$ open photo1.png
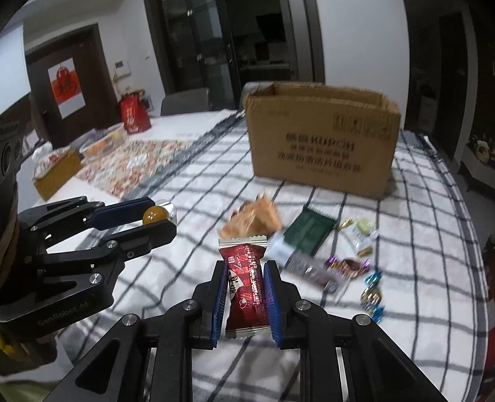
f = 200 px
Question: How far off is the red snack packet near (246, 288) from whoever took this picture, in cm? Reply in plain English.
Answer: I'd say 10.9 cm.

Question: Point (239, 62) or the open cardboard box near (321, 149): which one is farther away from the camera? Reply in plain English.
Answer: It would be point (239, 62).

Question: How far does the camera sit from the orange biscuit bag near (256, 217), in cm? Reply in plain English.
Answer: About 24.2 cm from the camera.

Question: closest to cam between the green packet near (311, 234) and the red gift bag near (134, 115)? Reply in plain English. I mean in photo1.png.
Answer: The green packet.

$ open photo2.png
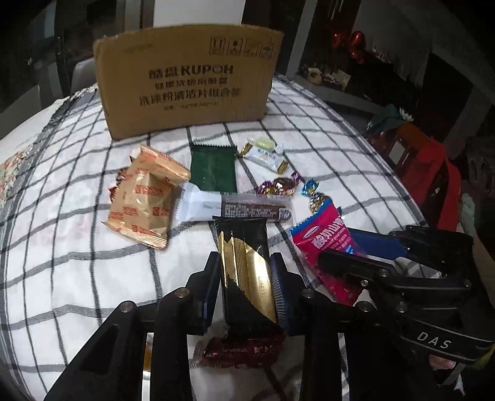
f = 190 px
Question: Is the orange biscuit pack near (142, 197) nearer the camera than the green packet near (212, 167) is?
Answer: Yes

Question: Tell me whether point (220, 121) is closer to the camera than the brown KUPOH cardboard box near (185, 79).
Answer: No

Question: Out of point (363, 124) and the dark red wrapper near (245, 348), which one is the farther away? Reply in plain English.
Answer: Point (363, 124), by depth.

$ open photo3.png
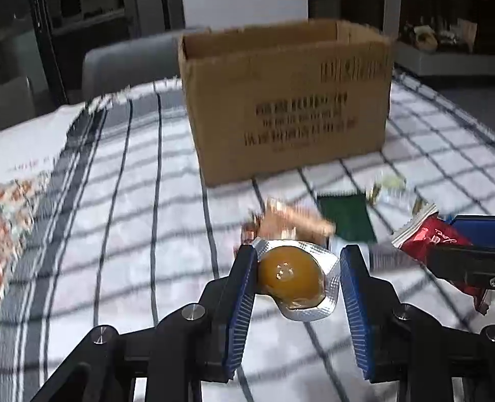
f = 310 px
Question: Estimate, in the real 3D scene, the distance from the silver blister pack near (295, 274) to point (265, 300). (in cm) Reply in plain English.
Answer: 14.4 cm

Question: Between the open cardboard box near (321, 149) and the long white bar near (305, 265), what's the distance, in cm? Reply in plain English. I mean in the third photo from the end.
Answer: About 16.7 cm apart.

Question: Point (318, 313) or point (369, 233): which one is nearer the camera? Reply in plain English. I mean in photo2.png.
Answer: Point (318, 313) sits closer.

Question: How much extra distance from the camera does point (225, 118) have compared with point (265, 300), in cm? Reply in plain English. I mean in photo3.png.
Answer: Point (225, 118) sits 5.6 cm further back.

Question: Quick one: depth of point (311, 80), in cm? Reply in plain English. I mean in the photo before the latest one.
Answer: About 172.1 cm from the camera.

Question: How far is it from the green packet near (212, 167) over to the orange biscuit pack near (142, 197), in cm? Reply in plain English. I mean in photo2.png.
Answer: Best guess: 7.8 cm.

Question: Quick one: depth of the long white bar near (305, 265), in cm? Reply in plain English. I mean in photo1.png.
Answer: It's roughly 20.3 cm from the lens.

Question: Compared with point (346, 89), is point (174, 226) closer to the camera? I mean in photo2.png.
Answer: Yes

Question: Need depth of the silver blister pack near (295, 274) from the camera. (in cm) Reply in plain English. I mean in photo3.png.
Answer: Around 11.3 cm.

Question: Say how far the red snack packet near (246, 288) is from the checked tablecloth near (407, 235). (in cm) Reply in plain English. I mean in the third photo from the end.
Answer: roughly 25.7 cm

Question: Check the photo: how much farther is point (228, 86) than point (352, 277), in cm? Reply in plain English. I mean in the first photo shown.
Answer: Around 141.0 cm deeper.

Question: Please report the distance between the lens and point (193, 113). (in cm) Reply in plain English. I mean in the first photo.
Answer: Roughly 90.0 cm from the viewpoint.

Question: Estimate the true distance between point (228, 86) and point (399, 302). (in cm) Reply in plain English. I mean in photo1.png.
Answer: It's about 187.0 cm.

